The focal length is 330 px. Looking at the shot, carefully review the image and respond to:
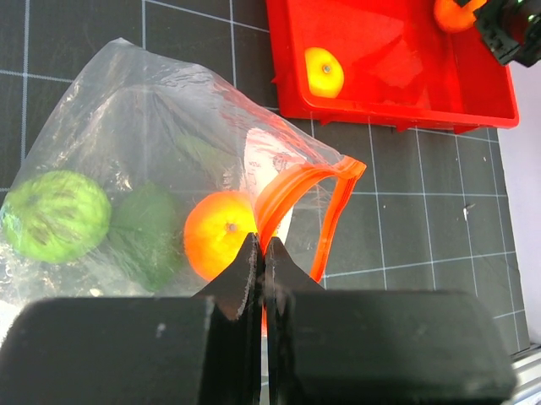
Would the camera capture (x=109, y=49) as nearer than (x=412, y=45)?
Yes

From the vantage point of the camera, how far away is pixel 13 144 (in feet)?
0.949

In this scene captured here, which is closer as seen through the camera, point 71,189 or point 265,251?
point 265,251

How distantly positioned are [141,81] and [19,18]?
11.4cm

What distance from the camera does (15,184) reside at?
0.938 feet

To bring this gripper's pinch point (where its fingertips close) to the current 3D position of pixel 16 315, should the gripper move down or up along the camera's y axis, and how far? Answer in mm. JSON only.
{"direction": "down", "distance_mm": 75}

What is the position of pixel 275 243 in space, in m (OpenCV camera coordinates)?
(0.002, 0.016, 0.133)

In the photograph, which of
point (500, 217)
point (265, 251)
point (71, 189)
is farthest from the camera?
point (500, 217)

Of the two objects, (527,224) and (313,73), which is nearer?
(313,73)

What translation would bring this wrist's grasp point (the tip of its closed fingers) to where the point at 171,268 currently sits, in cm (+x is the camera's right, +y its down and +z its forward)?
(-8.9, 4.2, 15.8)

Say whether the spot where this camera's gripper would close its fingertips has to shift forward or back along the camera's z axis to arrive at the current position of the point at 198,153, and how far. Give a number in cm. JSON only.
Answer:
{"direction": "forward", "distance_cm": 18.5}

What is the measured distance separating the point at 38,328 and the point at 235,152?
30.4 centimetres

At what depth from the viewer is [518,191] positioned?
25.55 inches

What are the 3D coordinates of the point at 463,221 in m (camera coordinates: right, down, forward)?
(0.331, 0.030, 0.567)

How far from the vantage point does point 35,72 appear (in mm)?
304

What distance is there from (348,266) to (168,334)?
430mm

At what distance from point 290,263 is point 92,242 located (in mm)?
254

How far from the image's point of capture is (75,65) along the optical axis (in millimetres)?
321

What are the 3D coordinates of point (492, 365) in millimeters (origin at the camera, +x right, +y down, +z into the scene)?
(20, 15, 30)

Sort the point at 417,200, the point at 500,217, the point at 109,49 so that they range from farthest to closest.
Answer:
the point at 500,217
the point at 417,200
the point at 109,49

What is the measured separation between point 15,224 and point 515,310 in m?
0.764

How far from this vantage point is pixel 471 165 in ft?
1.970

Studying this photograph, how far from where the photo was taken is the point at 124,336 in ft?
0.104

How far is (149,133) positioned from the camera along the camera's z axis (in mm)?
335

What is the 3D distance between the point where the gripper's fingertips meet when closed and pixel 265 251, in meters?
0.023

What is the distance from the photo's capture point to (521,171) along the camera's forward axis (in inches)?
25.60
